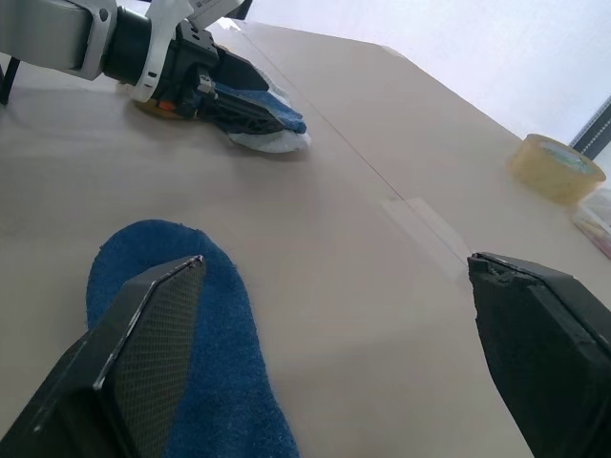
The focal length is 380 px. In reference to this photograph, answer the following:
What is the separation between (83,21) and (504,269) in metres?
0.30

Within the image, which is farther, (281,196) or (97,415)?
(281,196)

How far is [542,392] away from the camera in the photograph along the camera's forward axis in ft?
0.22

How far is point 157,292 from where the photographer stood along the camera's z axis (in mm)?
72

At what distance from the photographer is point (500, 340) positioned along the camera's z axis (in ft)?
0.27

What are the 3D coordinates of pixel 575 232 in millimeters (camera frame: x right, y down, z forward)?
(332, 5, 449)

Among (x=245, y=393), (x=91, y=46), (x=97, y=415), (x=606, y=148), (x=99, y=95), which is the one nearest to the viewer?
(x=97, y=415)

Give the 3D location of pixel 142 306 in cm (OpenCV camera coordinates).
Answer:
(-2.8, 1.4, 6.8)

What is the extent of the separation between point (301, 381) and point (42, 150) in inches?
9.35

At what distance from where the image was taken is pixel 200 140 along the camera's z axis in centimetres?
33.6

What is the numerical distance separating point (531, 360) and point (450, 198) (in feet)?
1.20

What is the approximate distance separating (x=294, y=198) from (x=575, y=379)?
266 mm

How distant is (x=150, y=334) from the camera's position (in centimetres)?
6.8

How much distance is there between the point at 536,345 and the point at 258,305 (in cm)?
17.0

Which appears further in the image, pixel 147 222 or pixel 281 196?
pixel 281 196

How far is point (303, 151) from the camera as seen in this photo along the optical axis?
38.6 cm

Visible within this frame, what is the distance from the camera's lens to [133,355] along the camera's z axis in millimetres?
62

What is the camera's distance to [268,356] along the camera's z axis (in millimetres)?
201

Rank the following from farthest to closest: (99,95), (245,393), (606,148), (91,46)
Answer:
1. (606,148)
2. (99,95)
3. (91,46)
4. (245,393)

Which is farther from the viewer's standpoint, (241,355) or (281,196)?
(281,196)

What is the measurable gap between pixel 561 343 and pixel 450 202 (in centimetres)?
36.3

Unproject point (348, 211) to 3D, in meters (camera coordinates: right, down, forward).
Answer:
(0.043, -0.015, 0.331)

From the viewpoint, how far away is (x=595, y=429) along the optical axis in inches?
2.27
